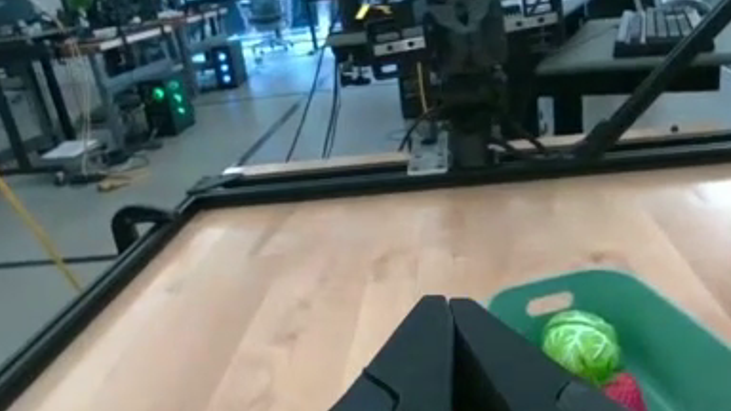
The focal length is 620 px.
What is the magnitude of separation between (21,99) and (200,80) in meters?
1.284

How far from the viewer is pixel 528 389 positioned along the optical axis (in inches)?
2.77

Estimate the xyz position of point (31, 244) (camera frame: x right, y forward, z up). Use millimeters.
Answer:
(-1729, 3268, -204)

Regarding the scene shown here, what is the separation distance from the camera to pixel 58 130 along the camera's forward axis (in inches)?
175.71

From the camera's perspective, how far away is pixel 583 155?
0.755 m

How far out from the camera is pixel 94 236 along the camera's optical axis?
314.8 centimetres

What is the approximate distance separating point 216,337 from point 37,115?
4452mm

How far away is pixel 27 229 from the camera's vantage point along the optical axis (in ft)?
11.533

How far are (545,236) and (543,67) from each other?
1.960ft

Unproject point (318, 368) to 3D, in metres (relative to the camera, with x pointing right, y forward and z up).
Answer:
(-0.034, 0.458, -0.121)

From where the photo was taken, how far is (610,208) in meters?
0.645

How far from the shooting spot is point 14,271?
117.20 inches

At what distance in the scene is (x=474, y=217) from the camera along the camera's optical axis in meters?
0.676

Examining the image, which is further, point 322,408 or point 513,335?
point 322,408

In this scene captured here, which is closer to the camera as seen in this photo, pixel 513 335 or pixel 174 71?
pixel 513 335

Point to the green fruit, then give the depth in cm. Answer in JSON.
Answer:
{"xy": [581, 341], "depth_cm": 36.5}

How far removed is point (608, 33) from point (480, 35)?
0.917 metres

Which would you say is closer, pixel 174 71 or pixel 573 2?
pixel 573 2
